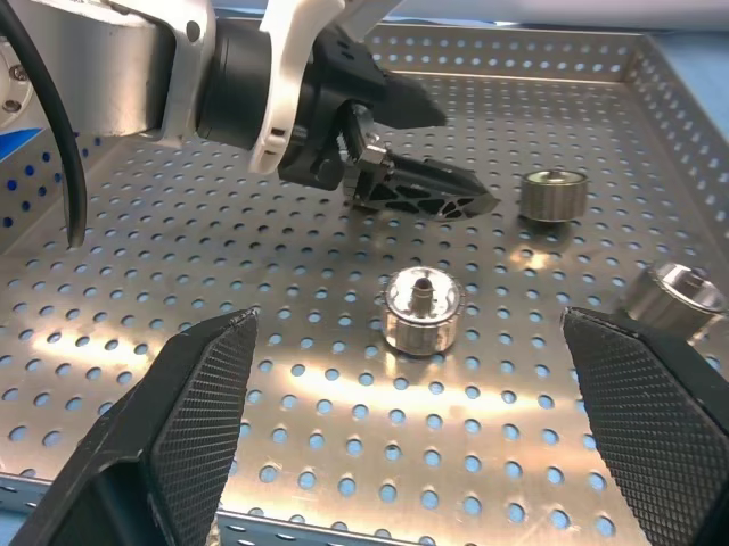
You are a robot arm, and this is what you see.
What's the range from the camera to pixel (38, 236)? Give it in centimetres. 26.8 centimetres.
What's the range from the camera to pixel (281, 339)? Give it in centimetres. 21.6 centimetres.
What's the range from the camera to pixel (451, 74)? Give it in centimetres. 42.9 centimetres.
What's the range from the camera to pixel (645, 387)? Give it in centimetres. 7.5 centimetres.
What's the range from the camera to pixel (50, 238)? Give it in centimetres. 26.8 centimetres.
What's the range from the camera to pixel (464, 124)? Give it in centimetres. 36.2 centimetres.
